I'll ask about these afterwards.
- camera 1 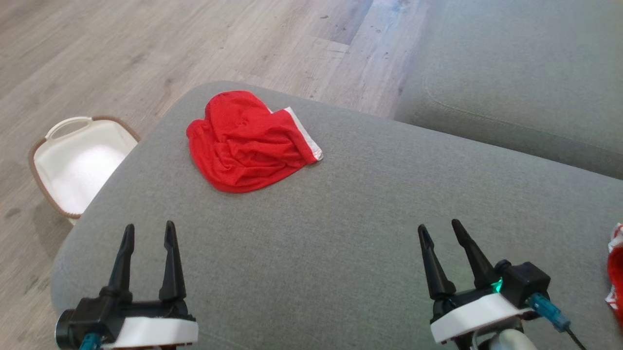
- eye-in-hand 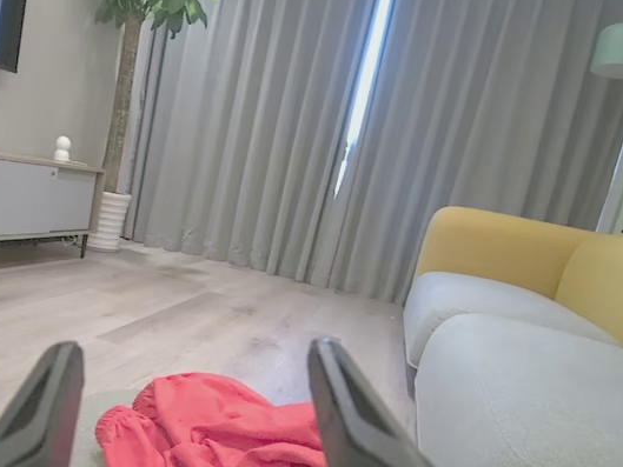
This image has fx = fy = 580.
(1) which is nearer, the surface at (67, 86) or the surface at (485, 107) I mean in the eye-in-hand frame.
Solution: The surface at (67, 86).
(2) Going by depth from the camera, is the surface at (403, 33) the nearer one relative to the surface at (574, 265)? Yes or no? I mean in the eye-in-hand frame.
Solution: No.
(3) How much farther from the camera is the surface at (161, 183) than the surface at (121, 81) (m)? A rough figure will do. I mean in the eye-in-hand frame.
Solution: About 0.7 metres.
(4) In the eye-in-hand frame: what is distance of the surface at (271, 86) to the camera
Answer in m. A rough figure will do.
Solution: About 3.9 metres.
